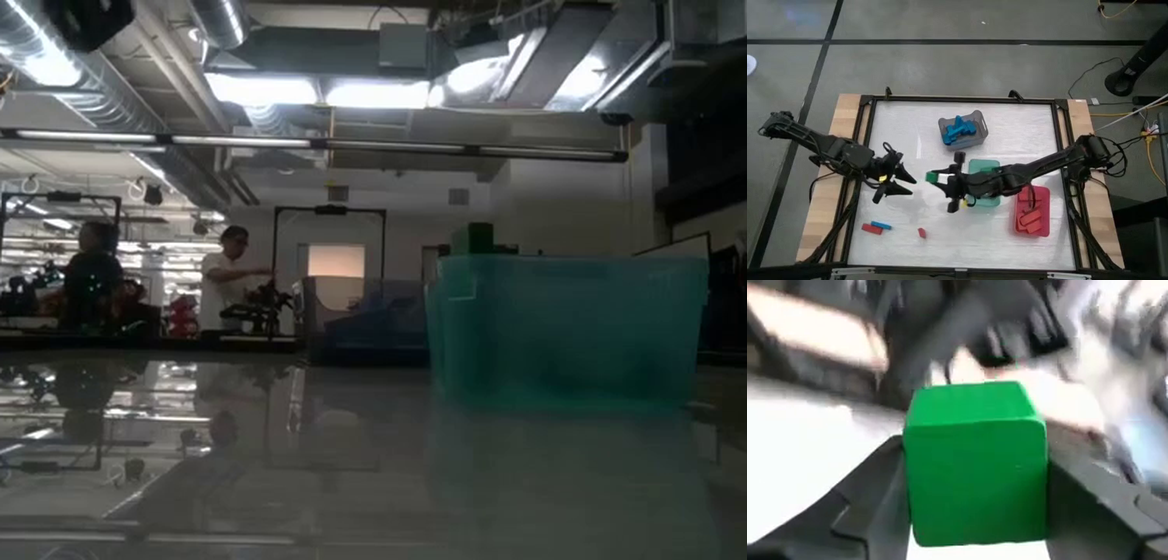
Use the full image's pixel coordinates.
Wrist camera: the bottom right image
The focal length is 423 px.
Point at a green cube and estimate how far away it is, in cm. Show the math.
Position in the image: (977, 461)
Edge pixels: (905, 467), (1046, 460)
Size in the image = √((1046 - 905)² + (467 - 460)²) = 141 px
Real size ≈ 3.0 cm
Depth = focal length × real size / size in the image = 423 × 3.0 / 141 = 9.0 cm
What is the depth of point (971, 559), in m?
0.417
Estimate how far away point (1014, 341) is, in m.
0.205
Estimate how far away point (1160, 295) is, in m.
3.736
